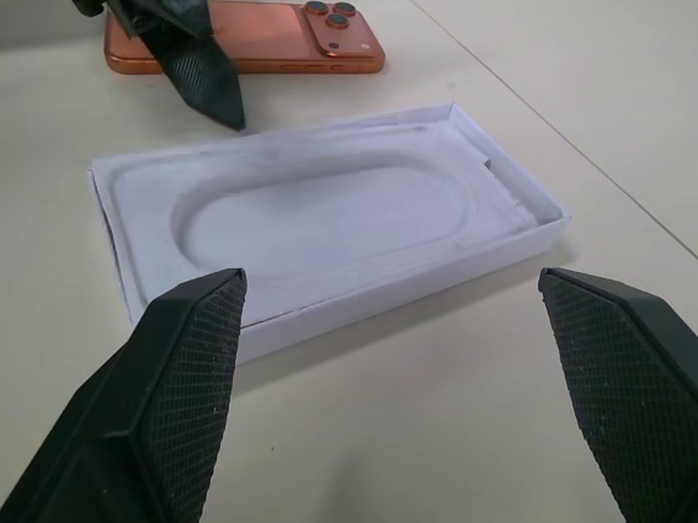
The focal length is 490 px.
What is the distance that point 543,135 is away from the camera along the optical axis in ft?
0.959

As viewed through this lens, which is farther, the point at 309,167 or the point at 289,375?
the point at 309,167

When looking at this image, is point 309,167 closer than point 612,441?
No

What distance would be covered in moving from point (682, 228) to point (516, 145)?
0.319ft

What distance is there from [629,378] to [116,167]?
19.5cm

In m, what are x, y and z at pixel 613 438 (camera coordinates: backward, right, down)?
(-0.076, 0.041, 0.028)

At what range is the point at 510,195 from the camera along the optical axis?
0.236m

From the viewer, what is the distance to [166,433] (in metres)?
0.063

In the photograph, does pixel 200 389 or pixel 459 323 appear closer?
pixel 200 389

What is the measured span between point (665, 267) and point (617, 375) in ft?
0.636

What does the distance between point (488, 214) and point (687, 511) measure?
173 mm

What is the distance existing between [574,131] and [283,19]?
20.0 cm

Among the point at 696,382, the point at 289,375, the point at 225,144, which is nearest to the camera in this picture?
the point at 696,382

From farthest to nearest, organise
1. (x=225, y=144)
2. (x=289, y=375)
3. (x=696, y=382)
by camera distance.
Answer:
(x=225, y=144), (x=289, y=375), (x=696, y=382)

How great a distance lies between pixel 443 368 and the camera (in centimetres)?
17.3

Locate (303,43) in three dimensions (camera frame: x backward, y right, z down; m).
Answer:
(-0.300, -0.028, -0.136)

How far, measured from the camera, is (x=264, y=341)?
0.164 m

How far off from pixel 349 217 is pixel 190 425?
0.524ft

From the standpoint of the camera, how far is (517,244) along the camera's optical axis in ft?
0.682

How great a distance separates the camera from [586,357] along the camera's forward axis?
0.084 metres

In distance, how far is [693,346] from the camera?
6.6 cm

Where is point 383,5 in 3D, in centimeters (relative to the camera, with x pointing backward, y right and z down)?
(-38.4, 2.8, -20.6)

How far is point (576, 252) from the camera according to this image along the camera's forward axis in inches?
8.99
